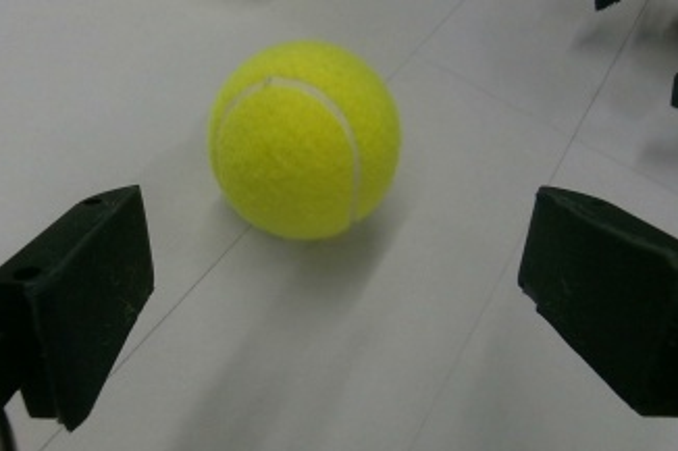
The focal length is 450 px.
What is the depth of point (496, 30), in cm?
26.1
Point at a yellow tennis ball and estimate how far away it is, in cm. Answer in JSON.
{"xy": [302, 119], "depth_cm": 12.9}
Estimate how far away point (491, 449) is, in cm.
14.7
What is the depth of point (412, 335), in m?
0.16
